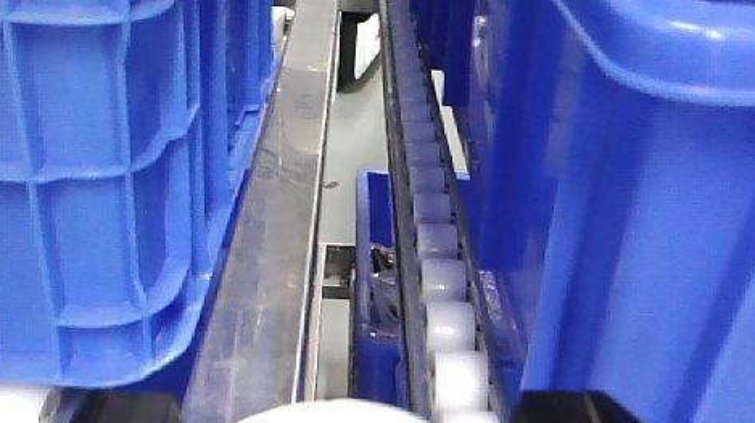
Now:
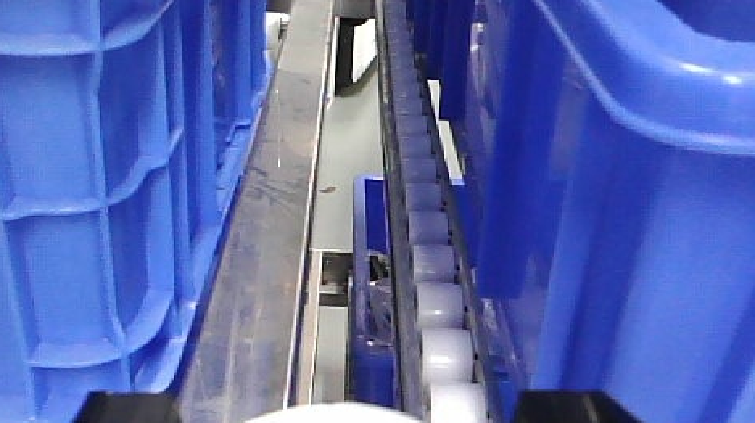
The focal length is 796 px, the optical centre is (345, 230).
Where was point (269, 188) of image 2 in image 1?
[279, 168]
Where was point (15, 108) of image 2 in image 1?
[47, 76]
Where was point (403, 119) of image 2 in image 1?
[407, 107]
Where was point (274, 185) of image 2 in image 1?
[283, 165]
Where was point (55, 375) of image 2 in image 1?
[80, 335]
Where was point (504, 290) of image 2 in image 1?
[505, 264]
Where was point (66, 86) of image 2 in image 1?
[96, 55]
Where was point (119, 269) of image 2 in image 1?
[142, 233]
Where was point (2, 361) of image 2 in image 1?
[30, 321]
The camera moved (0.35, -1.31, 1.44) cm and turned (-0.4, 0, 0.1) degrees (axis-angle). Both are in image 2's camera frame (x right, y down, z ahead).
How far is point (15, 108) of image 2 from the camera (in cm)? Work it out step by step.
In image 1: (47, 76)
Lens distortion: small
Corrected for the turn = (47, 76) rotated by (0.4, 0, -0.1) degrees = (46, 71)
Disparity in y = 71 - 108 = -37 px
Pixels from centre = 71 - 230 = -159 px
Depth = (focal length * move down - pixels from centre * move ahead) / disparity = (796 * (-1.31) - (-159) * 1.44) / (-37) = (-1042.76 - (-228.96)) / (-37) = -813.8 / (-37) = 22.0 cm
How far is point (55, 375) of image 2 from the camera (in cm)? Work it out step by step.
In image 1: (80, 335)
Lens distortion: small
Corrected for the turn = (80, 335) rotated by (0.4, 0, -0.1) degrees = (80, 330)
Disparity in y = 330 - 375 = -45 px
Pixels from centre = 330 - 230 = 100 px
Depth = (focal length * move down - pixels from centre * move ahead) / disparity = (796 * (-1.31) - 100 * 1.44) / (-45) = (-1042.76 - 144) / (-45) = -1186.76 / (-45) = 26.4 cm
